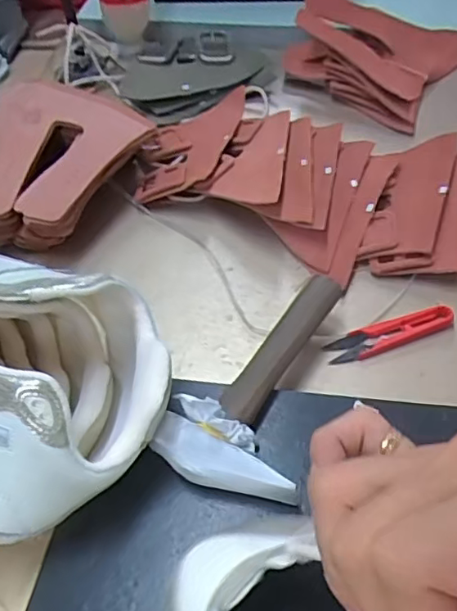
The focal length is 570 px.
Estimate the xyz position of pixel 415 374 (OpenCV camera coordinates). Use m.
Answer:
(0.137, 0.051, 0.413)

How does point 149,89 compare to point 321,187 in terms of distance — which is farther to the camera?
point 149,89

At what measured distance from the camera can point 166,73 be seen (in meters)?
0.651

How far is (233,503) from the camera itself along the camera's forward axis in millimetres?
339

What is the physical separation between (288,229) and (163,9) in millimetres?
394

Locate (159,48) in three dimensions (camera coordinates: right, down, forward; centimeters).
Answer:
(-7.3, -27.6, 64.2)

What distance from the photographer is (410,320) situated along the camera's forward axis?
0.437 metres

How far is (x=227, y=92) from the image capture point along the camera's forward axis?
25.62 inches

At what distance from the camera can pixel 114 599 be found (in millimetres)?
311

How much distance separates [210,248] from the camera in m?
0.512

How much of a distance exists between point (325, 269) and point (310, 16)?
316mm

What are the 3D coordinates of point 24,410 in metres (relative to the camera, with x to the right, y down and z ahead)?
(-0.100, 0.052, 0.283)

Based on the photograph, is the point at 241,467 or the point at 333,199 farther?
the point at 333,199

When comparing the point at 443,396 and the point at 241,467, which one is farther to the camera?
the point at 443,396

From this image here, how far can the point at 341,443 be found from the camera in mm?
197

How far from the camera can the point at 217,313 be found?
46.8 cm

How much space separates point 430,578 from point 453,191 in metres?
0.440

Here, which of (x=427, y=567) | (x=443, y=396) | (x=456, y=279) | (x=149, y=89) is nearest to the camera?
(x=427, y=567)

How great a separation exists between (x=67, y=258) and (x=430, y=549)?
0.441 m

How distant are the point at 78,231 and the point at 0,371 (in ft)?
0.884

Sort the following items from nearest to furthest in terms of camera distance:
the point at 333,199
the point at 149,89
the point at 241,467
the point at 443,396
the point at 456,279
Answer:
the point at 241,467, the point at 443,396, the point at 456,279, the point at 333,199, the point at 149,89

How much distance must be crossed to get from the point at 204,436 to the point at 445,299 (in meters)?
0.237

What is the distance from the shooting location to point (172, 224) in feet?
1.761
